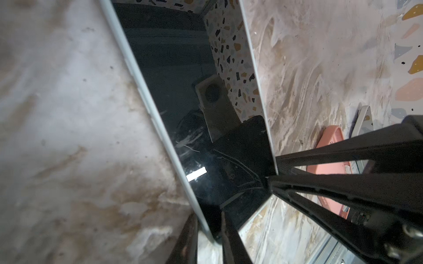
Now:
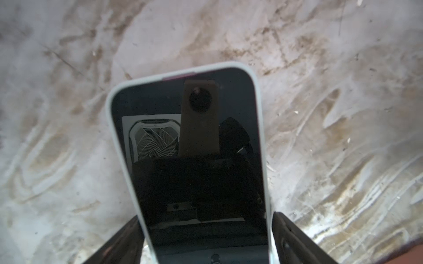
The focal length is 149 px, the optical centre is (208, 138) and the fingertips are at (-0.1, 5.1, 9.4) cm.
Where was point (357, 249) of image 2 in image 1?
[304, 141]
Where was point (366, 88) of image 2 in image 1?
[285, 19]
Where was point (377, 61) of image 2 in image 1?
[285, 1]
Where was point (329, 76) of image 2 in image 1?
[267, 7]
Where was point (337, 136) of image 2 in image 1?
[279, 54]
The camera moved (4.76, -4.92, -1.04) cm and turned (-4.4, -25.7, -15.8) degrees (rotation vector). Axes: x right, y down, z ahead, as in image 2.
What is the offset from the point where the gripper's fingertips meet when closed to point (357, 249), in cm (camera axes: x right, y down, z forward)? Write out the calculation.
Match in image 1: (304, 141)
Lens distortion: small
Corrected for the turn = (304, 141) rotated by (4.4, 25.7, 15.8) degrees = (441, 182)
Parallax in x = 441 − 357 = 84 px
Pixels from centre = 441 − 208 = 233 px
Depth = (focal length × move right − pixels from centre × move ahead) ÷ parallax = (149 × 4.76 − 233 × (-1.04)) ÷ 84 = (709.24 − (-242.32)) ÷ 84 = 951.56 ÷ 84 = 11.3 cm
Right of the camera ≈ 11.4 cm
Down from the camera ≈ 7.8 cm
Offset = (right, down, depth) − fingertips = (11.4, 7.8, 11.3) − (-0.1, 5.1, 9.4) = (11.5, 2.7, 1.9) cm
Between the fingers? no
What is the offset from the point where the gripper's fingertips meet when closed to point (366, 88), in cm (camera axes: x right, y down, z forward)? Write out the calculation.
Match in image 1: (285, 19)
Lens distortion: small
Corrected for the turn = (285, 19) rotated by (4.4, 25.7, 15.8) degrees = (488, -26)
Parallax in x = 488 − 366 = 122 px
Pixels from centre = 488 − 208 = 280 px
Depth = (focal length × move right − pixels from centre × move ahead) ÷ parallax = (149 × 4.76 − 280 × (-1.04)) ÷ 122 = (709.24 − (-291.2)) ÷ 122 = 1000.44 ÷ 122 = 8.2 cm
Right of the camera ≈ 8.7 cm
Down from the camera ≈ -2.6 cm
Offset = (right, down, depth) − fingertips = (8.7, -2.6, 8.2) − (-0.1, 5.1, 9.4) = (8.8, -7.7, -1.2) cm
Between the fingers? no
